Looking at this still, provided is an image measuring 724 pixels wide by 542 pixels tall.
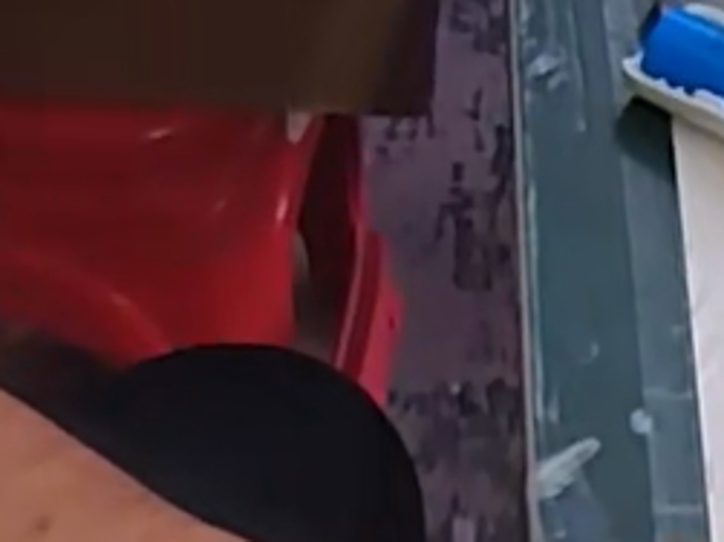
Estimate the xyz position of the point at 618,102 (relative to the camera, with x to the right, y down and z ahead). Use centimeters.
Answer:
(7.6, -5.0, 48.0)

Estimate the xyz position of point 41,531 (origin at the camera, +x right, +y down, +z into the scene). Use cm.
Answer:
(-6.3, 5.1, 32.0)

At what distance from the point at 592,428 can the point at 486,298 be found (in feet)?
3.035

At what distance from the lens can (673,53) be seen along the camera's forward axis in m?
0.460

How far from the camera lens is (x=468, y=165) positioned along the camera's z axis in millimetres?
1410

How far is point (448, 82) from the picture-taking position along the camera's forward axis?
4.917 feet

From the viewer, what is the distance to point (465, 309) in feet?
4.353

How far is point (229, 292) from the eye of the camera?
0.862 metres

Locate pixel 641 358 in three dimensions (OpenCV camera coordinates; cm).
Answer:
(7.1, 2.2, 41.5)

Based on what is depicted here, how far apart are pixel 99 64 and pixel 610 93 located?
30.1 cm

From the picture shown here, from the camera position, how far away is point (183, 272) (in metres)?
0.850

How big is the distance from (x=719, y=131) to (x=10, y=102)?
406 millimetres

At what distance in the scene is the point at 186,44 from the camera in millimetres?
686

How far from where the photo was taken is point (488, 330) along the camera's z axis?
1316mm

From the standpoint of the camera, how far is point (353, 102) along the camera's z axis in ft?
2.393

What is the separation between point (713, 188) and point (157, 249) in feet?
1.439
